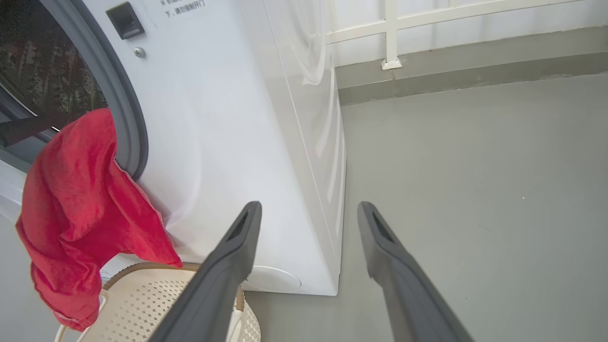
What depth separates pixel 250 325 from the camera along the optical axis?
0.357m

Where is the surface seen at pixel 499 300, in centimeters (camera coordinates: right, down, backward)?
(31.9, 21.0, -37.1)

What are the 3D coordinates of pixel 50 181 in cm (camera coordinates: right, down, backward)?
(-33.6, 1.3, -30.5)

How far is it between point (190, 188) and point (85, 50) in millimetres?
158

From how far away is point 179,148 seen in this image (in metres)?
0.262

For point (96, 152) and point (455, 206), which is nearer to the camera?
point (96, 152)

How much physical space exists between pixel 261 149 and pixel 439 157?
23.80 inches

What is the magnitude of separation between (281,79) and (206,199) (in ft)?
0.534

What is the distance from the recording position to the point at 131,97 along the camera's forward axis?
0.761 ft

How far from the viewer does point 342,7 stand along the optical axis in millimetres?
979

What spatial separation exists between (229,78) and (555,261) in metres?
0.577

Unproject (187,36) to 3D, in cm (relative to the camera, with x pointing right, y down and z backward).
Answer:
(-7.9, -9.1, -16.9)

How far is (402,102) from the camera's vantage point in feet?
3.112

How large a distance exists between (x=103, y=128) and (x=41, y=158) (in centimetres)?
8.8

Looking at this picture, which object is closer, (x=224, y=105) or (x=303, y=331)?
(x=224, y=105)

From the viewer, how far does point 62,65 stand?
0.524 metres

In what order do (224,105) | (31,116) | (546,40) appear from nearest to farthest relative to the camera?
(224,105) → (31,116) → (546,40)

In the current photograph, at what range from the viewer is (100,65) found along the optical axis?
212mm

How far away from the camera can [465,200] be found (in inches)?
21.18

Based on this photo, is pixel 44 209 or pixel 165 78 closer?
pixel 165 78

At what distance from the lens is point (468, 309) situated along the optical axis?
0.372m

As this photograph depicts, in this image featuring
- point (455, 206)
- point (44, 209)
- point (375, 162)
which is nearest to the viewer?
point (44, 209)

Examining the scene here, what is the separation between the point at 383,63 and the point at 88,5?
3.444 feet
